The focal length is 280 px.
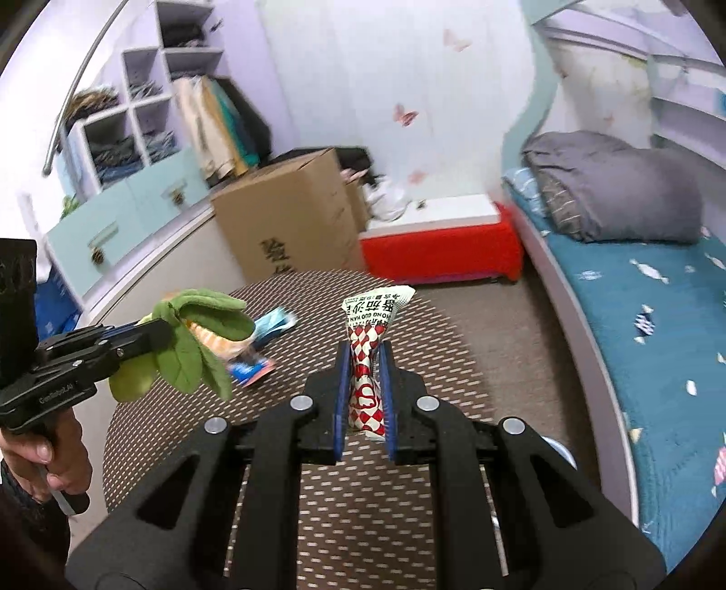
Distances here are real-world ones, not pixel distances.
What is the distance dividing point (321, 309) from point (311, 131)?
133.2 centimetres

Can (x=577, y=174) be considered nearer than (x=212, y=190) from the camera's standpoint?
Yes

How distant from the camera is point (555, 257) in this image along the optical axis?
810 mm

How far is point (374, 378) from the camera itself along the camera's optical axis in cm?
11.7

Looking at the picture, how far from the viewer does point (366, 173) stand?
52.67 inches

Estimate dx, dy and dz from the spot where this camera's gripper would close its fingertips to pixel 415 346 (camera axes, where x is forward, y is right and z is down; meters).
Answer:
(0.178, 0.056, 0.038)

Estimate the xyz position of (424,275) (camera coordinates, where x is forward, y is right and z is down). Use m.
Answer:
(1.384, 0.300, -0.027)

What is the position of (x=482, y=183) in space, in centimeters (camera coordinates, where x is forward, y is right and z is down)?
(138.6, 65.2, -53.6)

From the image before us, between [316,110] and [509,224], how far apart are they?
115.9 cm

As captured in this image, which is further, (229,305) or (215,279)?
(215,279)

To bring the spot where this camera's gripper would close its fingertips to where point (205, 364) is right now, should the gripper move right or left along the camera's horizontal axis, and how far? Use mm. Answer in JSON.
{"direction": "left", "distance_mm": 121}

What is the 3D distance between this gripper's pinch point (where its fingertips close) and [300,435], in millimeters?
63

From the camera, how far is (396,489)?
0.593 ft

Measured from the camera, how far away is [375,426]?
0.104 m

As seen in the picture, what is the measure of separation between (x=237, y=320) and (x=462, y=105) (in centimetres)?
145.9

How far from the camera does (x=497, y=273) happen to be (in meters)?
1.296

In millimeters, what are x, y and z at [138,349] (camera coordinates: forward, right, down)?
(127, -140, 43)

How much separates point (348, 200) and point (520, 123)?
3.265 feet

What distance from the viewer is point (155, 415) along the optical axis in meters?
0.284

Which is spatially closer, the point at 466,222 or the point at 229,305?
the point at 229,305

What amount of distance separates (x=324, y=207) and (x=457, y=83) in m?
0.967

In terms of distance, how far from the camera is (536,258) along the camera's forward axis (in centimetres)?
100.2

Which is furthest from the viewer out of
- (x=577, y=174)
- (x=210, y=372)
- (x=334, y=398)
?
(x=577, y=174)

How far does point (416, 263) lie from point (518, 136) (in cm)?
88.8

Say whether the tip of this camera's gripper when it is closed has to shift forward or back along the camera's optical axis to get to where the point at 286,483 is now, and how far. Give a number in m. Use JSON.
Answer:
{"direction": "back", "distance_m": 0.078}

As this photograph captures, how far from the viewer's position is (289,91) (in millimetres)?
1253

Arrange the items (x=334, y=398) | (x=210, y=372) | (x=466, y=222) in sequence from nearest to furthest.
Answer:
1. (x=334, y=398)
2. (x=210, y=372)
3. (x=466, y=222)
